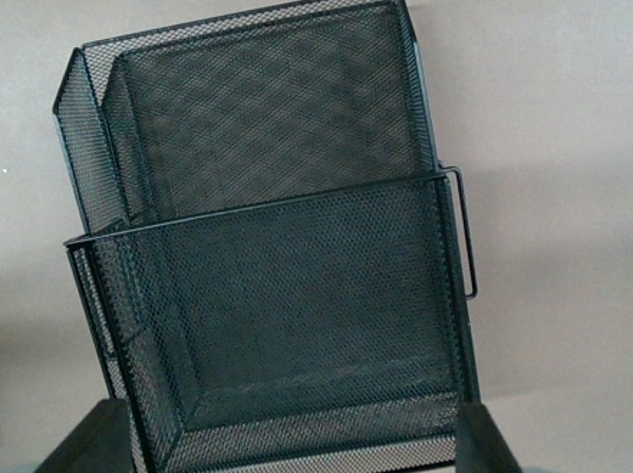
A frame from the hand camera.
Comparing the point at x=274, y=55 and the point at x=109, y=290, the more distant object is the point at x=274, y=55.
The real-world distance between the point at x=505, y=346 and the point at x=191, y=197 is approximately 321 mm.
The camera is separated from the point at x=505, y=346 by 517 mm.
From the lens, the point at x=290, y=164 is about 490 mm away.
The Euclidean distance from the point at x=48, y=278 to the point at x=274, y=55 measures 297 mm.
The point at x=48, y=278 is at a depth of 529 mm.
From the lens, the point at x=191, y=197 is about 502 mm away.
